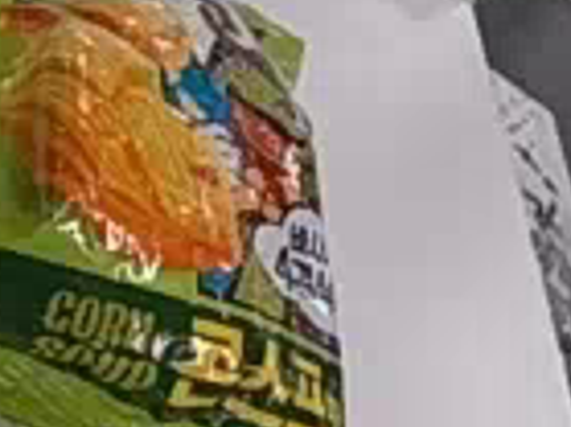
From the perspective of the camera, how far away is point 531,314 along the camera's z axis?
0.50 m

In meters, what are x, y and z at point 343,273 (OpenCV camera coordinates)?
(0.023, 0.026, 0.387)

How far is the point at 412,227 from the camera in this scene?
45.0cm

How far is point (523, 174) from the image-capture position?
2.72m

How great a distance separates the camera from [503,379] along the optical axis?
453 millimetres

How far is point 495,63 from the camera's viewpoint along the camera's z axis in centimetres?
291.5

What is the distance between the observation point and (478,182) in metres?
0.52

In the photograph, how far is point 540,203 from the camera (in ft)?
8.90

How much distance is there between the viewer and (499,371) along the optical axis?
17.83 inches

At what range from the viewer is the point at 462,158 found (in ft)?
1.71

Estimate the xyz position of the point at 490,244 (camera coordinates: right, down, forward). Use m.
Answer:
(0.109, 0.017, 0.502)
